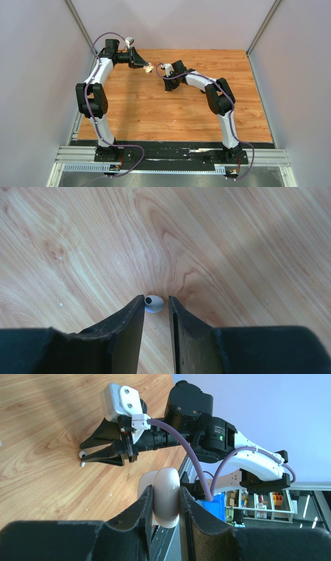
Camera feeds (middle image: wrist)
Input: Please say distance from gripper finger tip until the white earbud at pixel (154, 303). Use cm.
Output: Distance is 0.4cm.
